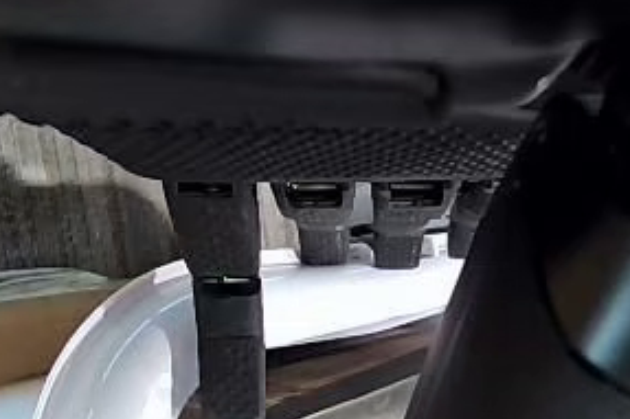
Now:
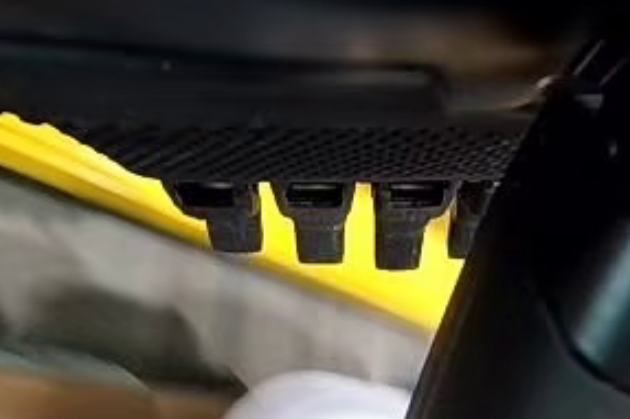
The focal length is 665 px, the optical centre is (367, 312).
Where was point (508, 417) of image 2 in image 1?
on the gripper
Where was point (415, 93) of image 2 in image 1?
on the gripper
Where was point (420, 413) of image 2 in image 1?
on the gripper
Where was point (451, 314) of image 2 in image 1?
on the gripper
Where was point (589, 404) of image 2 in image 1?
on the gripper
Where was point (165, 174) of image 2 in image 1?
on the gripper
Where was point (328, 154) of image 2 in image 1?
on the gripper
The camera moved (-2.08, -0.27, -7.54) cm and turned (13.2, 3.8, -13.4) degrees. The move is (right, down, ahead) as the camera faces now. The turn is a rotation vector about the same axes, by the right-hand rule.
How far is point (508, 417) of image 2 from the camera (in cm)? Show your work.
In image 1: it moves with the camera, so can't triangulate
Estimated depth ≈ 6.6 cm
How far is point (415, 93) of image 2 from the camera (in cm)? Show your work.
In image 1: it moves with the camera, so can't triangulate
Estimated depth ≈ 5.7 cm
